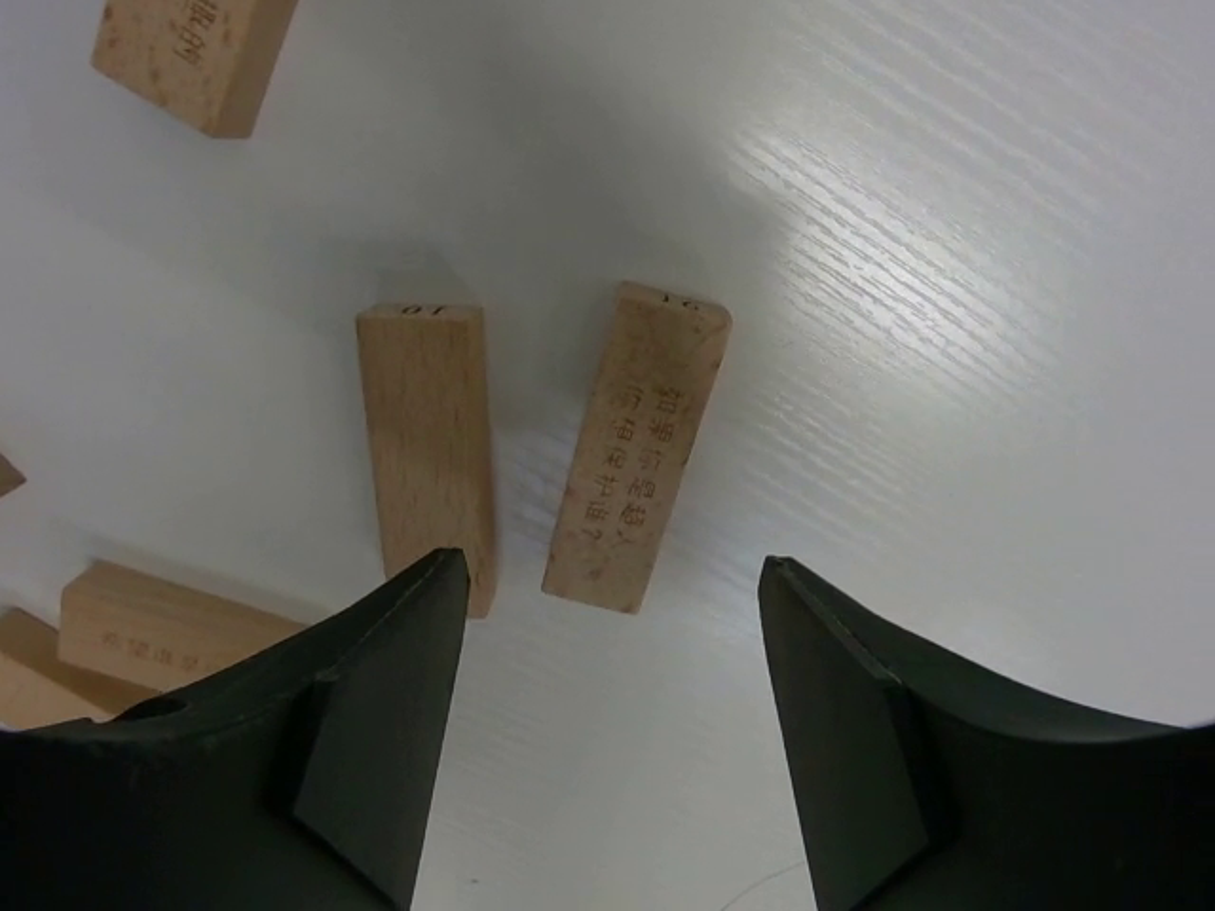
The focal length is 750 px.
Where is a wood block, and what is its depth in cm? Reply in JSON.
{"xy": [669, 340], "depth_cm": 15.4}
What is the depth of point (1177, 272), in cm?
15.6
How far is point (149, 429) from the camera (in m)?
0.181
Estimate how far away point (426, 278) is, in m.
0.164
